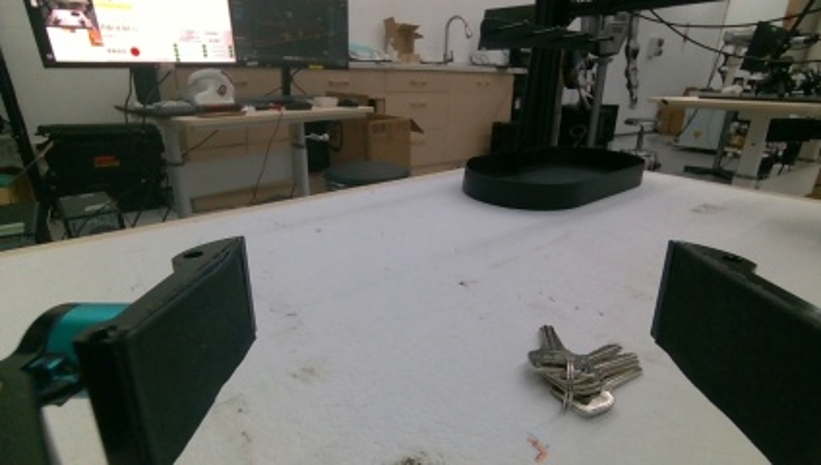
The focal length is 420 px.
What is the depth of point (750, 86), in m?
2.06
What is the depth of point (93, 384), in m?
0.05
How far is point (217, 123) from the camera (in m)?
1.39
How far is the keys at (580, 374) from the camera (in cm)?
19.7
